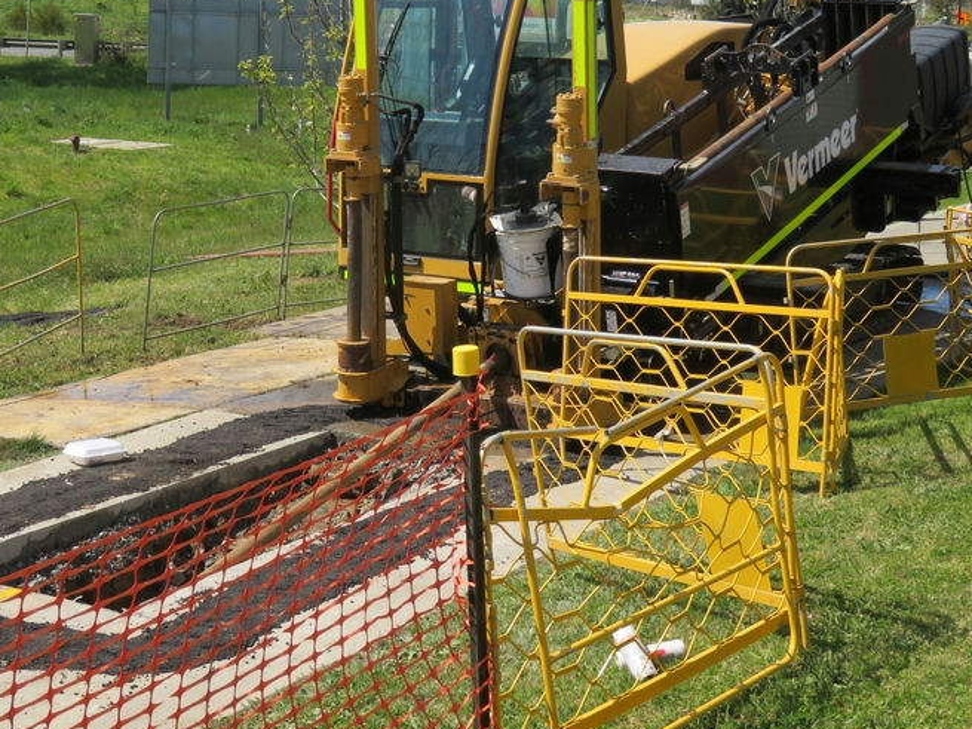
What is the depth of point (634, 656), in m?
5.945
